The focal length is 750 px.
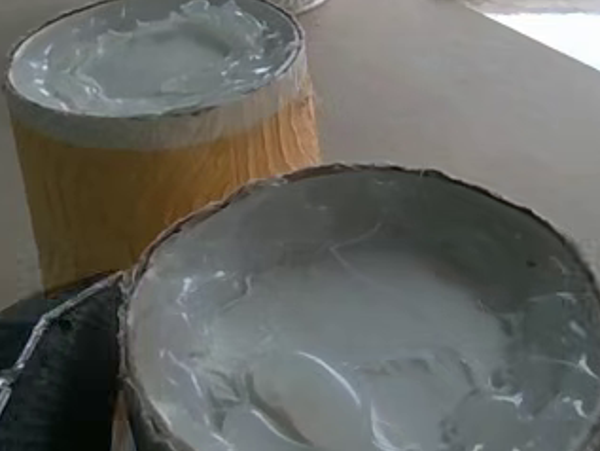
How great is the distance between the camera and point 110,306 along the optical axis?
95mm

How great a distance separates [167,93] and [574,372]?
8.0 cm

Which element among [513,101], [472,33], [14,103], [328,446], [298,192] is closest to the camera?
[328,446]

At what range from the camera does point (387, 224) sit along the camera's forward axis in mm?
92

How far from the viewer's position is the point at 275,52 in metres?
0.132

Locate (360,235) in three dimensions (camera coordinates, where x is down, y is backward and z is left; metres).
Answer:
(0.001, -0.092, -0.007)

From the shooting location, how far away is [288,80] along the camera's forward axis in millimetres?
128

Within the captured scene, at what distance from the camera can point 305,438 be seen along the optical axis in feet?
0.231

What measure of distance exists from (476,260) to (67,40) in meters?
0.092

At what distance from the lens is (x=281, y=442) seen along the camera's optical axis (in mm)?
70

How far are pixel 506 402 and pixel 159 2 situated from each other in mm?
111

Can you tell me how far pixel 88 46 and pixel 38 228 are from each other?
0.035 metres

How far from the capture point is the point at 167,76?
130 mm

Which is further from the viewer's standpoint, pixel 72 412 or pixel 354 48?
pixel 354 48

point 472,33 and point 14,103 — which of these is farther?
point 472,33

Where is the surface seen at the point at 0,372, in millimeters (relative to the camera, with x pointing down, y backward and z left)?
(14, -71, 28)

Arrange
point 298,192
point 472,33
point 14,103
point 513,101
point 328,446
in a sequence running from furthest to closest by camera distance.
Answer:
point 472,33 → point 513,101 → point 14,103 → point 298,192 → point 328,446

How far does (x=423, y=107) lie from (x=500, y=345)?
0.650 feet

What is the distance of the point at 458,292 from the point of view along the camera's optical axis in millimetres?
87

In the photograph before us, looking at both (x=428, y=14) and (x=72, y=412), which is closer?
(x=72, y=412)

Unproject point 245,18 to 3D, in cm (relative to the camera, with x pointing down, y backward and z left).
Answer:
(-4.0, -14.3, 1.0)

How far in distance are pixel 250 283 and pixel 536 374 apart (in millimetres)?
33

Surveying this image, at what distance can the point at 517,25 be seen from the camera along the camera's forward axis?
0.315 metres
